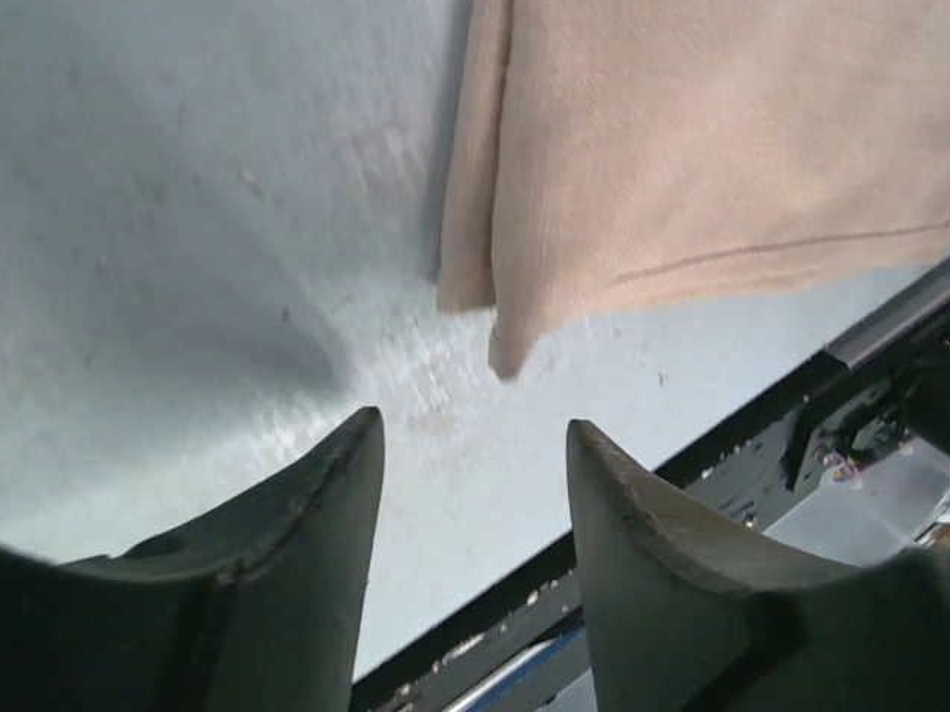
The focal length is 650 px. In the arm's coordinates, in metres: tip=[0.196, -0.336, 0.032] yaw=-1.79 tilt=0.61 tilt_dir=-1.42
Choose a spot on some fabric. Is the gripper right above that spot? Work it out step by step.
Fabric: pixel (727, 143)
Spot straight below the gripper: (425, 376)
Offset right in the picture: about 0.093 m
Offset up in the picture: about 0.043 m
Picture right, in the arm's axes = (cos(yaw), sin(yaw)) = (cos(-1.79), sin(-1.79)) = (-0.217, -0.976)
Picture up, in the arm's axes = (-sin(yaw), cos(yaw)) = (0.976, -0.217)
Move = offset right * picture right + offset up * picture up = 0.093 * (-0.217, -0.976) + 0.043 * (0.976, -0.217) = (0.022, -0.100) m
Target = tip + move = (0.196, -0.336) + (0.022, -0.100) = (0.218, -0.436) m
Distance to move = sqrt(0.022^2 + (-0.100)^2) = 0.102 m
Lined up (within 0.02 m)? 0.102 >= 0.02, so no
